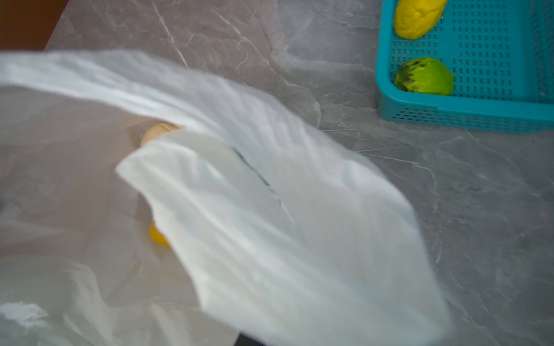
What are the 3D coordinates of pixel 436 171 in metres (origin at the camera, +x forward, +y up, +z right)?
(0.283, -0.005, 0.241)

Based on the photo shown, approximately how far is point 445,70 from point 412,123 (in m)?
0.076

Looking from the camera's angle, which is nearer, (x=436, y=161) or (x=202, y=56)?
(x=436, y=161)

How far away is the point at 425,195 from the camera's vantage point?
0.278m

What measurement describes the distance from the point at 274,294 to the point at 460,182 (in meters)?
0.334

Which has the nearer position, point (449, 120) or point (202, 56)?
point (449, 120)

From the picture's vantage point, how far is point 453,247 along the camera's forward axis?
258 mm

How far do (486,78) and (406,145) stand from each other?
155 mm

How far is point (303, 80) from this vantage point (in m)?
0.358

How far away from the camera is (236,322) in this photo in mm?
88

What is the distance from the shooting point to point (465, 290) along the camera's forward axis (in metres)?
0.245

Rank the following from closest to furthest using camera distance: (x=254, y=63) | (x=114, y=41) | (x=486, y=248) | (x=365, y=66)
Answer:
(x=486, y=248) → (x=365, y=66) → (x=254, y=63) → (x=114, y=41)

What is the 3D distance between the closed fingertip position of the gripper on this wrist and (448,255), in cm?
29.3

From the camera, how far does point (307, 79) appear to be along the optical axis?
0.357 m

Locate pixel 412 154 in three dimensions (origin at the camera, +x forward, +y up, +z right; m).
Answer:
(0.294, 0.018, 0.215)

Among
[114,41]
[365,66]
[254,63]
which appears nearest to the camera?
[365,66]

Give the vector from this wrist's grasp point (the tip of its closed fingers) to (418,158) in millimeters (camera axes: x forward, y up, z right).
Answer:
(197, 63, 222)

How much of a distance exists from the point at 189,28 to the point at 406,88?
456mm

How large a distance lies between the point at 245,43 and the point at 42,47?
577 mm

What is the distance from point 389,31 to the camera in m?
0.231

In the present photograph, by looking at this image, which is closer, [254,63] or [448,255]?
[448,255]

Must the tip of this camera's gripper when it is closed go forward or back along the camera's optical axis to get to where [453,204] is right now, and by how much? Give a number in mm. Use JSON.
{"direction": "forward", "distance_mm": 175}

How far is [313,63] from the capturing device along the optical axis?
36.3 centimetres

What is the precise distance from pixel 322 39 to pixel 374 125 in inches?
7.45

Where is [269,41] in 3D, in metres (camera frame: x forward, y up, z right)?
(0.393, 0.237, -0.001)

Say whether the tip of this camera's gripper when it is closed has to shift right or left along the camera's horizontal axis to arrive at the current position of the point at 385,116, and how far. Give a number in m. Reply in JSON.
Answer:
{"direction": "right", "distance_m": 0.177}

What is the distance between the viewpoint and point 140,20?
18.86 inches
